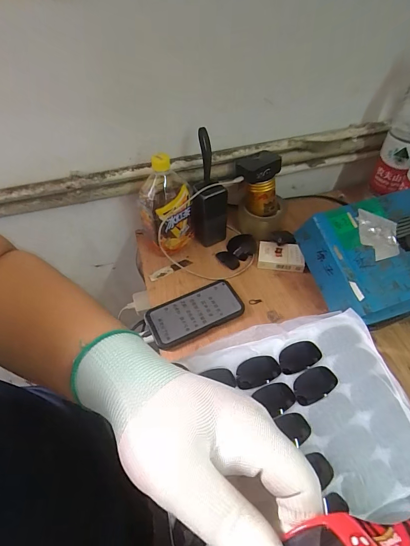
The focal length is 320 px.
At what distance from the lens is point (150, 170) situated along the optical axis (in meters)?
0.60

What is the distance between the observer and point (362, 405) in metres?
0.36

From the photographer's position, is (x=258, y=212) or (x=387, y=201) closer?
(x=387, y=201)

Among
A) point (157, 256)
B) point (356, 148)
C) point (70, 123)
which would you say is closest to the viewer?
point (70, 123)

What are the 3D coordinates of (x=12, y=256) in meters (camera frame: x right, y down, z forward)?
(-0.178, -0.015, 0.295)

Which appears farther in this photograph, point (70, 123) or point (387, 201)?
point (387, 201)

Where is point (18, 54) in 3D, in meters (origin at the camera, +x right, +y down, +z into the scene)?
(-0.236, -0.277, 0.404)

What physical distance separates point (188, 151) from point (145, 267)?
0.901ft

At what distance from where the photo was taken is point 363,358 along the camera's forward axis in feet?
1.29

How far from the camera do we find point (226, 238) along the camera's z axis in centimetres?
68.7

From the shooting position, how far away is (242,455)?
0.16 meters

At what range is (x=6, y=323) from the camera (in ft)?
0.83

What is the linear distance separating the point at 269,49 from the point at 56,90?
0.29 metres

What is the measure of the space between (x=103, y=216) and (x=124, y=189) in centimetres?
7.4

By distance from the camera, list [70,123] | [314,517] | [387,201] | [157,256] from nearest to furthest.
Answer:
[314,517]
[70,123]
[387,201]
[157,256]

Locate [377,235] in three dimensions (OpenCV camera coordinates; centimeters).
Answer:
(27.9, -6.1, 51.7)

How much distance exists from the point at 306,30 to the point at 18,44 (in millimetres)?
353

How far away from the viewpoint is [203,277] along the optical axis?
0.62 meters

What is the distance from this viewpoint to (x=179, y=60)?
0.40 metres

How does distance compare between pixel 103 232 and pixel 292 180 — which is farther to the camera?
pixel 292 180

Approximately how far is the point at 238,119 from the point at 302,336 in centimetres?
41.9

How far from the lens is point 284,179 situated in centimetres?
74.5

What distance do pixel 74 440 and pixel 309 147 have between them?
659mm
